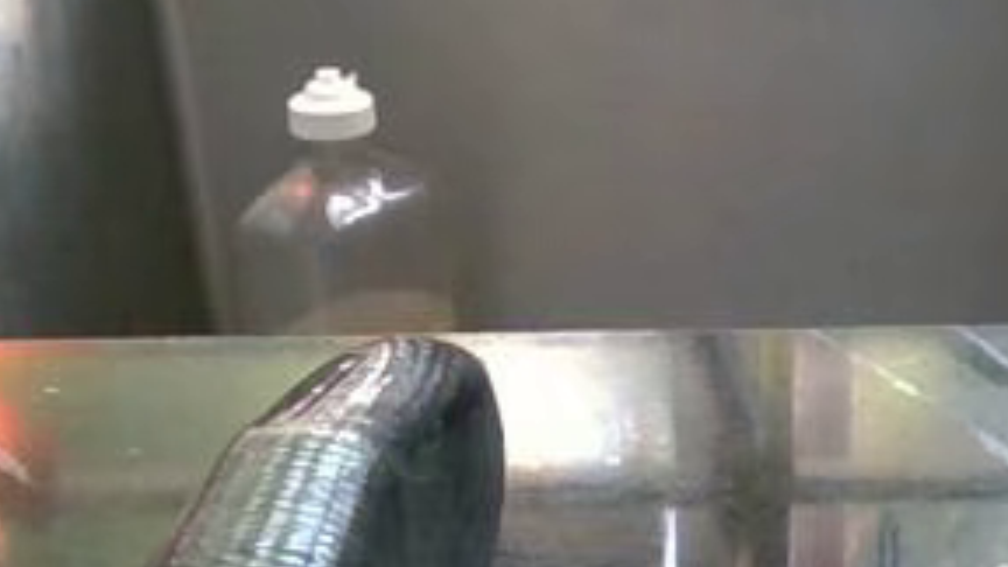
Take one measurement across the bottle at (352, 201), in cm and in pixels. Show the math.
True span ~ 6.2 cm
Edges: (257, 201), (435, 201)
Span in pixels = 435 - 257 = 178 px
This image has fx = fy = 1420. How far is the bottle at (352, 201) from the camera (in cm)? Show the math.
Depth = focal length * true span / span in pixels = 1420 * 6.2 / 178 = 49.5 cm
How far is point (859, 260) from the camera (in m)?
0.595
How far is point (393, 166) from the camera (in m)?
0.492
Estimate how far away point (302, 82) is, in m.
0.557
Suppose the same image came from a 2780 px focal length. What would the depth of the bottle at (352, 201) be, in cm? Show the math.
Depth = focal length * true span / span in pixels = 2780 * 6.2 / 178 = 96.8 cm
